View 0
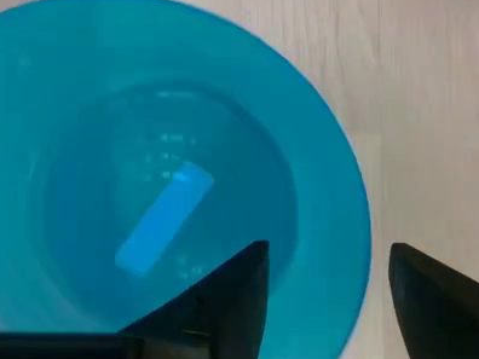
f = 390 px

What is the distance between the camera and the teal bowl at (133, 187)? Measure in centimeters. 14.2 centimeters from the camera.
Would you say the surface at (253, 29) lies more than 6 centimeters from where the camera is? Yep.
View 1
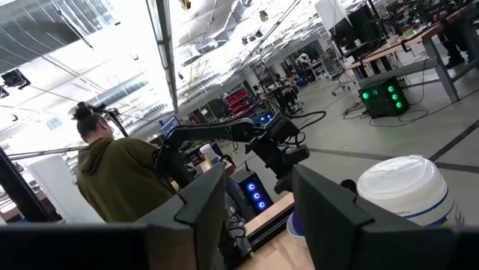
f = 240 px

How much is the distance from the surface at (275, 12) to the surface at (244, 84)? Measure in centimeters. Straight line: 154.3 centimeters.
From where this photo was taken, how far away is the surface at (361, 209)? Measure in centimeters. Around 6.6 centimeters.
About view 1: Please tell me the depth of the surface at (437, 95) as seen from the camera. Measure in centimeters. Looks like 296.6 centimeters.
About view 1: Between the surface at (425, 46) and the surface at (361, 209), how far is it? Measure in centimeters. Approximately 344.1 centimeters.
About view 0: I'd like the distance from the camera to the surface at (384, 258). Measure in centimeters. Roughly 13.8 centimeters.
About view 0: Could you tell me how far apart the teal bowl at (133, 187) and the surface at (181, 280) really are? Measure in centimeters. About 3.7 centimeters.
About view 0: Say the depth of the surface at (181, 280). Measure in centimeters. It's roughly 14.4 centimeters from the lens.
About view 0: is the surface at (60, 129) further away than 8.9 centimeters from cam Yep.
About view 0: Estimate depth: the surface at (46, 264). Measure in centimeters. Close to 14.7 centimeters.
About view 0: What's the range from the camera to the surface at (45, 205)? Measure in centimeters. Approximately 14.5 centimeters.
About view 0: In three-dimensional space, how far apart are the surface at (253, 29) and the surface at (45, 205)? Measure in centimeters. It comes to 9.4 centimeters.
